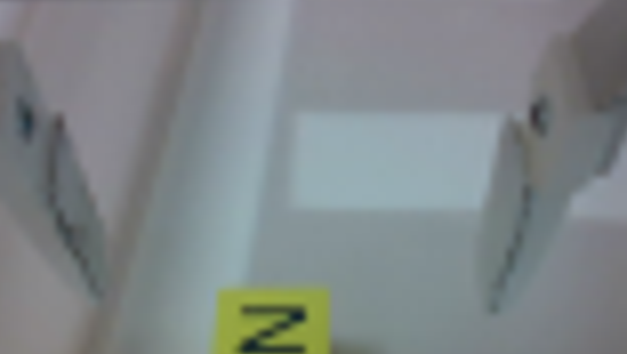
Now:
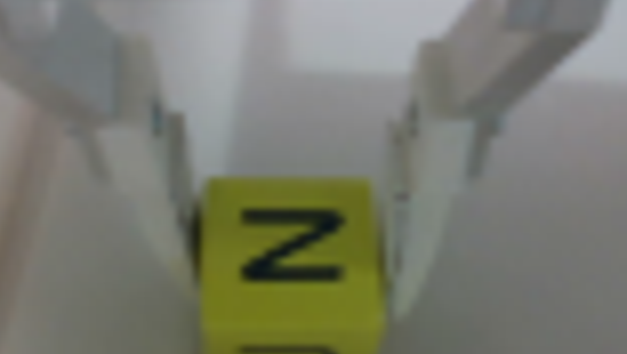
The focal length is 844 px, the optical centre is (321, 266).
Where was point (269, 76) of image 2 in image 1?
[277, 213]
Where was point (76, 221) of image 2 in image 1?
[140, 319]
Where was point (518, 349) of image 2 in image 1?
out of view
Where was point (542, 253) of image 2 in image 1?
[467, 338]
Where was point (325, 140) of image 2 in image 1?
[315, 259]
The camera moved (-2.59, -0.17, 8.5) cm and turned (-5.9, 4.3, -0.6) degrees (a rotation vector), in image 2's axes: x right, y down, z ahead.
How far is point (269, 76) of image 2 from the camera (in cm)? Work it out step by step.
In image 1: (277, 213)
Lens distortion: small
Corrected for the turn = (277, 213) rotated by (5.9, -4.3, 0.6) degrees = (213, 123)
Parallax in x = 213 − 269 = -56 px
Pixels from centre = 213 − 321 = -108 px
Depth = (focal length × move right − pixels from centre × move ahead) ÷ parallax = (844 × (-2.59) − (-108) × 8.5) ÷ (-56) = (-2185.96 − (-918)) ÷ (-56) = -1267.96 ÷ (-56) = 22.6 cm
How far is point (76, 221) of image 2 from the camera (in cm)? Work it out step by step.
In image 1: (140, 319)
Lens distortion: small
Corrected for the turn = (140, 319) rotated by (5.9, -4.3, 0.6) degrees = (73, 230)
Parallax in y = 230 − 221 = 9 px, too small to triangulate
Estimated depth ≈ 20.5 cm
